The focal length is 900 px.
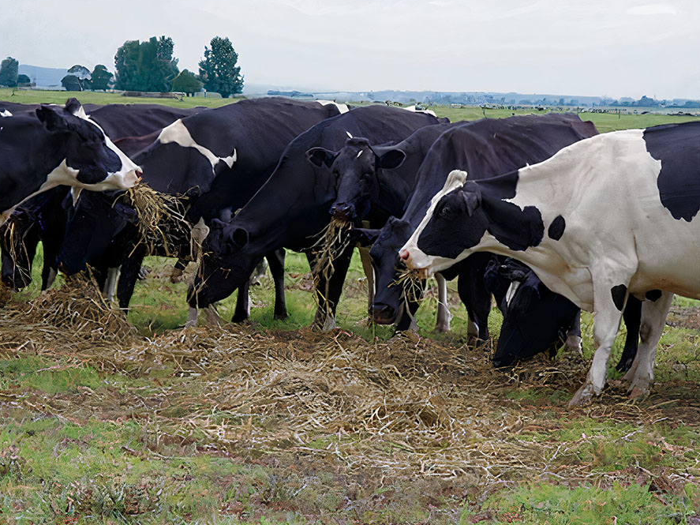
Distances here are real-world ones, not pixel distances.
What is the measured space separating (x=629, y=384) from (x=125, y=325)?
5004 millimetres

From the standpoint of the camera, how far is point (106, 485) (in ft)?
16.7

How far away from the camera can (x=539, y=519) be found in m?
4.94

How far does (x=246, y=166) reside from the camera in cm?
1089

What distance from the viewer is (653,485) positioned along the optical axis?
5.42 meters

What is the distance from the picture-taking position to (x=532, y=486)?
214 inches

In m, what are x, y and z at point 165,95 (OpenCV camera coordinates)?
(-6.04, -5.47, 29.45)

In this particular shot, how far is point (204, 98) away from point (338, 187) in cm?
1739

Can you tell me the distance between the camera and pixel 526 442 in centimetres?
623

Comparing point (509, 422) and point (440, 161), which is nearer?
point (509, 422)

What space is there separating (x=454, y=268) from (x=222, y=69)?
35.1m

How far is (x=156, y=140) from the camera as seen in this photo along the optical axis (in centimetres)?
1052

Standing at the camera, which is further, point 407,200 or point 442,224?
point 407,200

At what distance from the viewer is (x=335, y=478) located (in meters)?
5.54

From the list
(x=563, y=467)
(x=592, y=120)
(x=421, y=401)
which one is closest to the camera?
(x=563, y=467)

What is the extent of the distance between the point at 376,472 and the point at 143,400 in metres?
2.41

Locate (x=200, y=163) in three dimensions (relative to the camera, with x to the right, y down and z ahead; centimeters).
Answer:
(-172, -113, 1034)

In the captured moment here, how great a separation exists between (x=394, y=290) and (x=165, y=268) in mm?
6628

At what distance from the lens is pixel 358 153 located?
31.5 feet

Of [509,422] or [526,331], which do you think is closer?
[509,422]

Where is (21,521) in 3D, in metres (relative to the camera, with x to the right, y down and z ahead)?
(-1.72, 1.36, 4.75)

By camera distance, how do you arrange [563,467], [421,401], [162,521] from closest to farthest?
[162,521] < [563,467] < [421,401]

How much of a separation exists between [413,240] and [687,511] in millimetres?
3199
